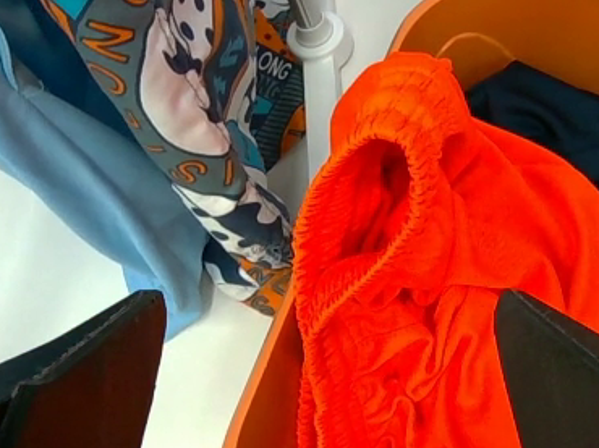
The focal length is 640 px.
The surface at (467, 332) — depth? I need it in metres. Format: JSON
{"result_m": 0.328}
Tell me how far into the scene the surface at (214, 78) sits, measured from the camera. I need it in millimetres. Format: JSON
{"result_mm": 338}
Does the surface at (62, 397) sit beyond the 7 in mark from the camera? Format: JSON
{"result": false}
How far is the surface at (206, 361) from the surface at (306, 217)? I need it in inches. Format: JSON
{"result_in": 9.9}
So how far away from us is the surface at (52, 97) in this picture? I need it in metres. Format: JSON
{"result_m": 0.315}
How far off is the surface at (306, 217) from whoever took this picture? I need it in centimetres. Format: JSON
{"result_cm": 30.2}
